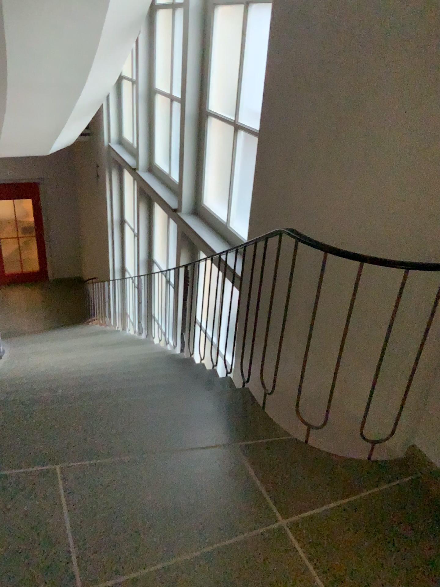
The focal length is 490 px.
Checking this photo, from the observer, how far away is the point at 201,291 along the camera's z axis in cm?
384

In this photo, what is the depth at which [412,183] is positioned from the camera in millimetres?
1944

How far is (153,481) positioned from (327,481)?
70 centimetres

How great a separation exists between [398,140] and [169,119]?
10.6ft

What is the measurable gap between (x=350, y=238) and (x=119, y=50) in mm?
3363

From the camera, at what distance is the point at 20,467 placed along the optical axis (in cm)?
192

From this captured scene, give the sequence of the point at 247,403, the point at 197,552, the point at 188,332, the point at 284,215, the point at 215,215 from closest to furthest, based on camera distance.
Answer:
1. the point at 197,552
2. the point at 247,403
3. the point at 284,215
4. the point at 188,332
5. the point at 215,215

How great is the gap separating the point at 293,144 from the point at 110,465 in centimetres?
189

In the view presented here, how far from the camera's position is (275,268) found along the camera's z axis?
7.71ft

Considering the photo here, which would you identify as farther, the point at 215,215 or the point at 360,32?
the point at 215,215

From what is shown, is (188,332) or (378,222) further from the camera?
(188,332)

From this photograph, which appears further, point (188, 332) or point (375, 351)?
point (188, 332)

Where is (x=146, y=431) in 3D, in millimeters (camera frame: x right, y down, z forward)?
(-319, 634, 2160)

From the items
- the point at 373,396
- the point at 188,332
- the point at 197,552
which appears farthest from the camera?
the point at 188,332

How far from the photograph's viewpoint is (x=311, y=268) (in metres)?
2.70

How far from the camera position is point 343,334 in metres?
2.46

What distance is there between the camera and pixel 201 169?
15.5 feet

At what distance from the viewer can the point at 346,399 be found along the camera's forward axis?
2.48 meters

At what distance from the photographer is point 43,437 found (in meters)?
2.09

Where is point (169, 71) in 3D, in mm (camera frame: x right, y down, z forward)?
(-460, -2005, 4551)

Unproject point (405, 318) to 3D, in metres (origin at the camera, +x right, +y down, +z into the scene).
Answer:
(0.78, 0.13, 2.06)

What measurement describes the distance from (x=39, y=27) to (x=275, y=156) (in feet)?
8.16

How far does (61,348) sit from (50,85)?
8.65 ft
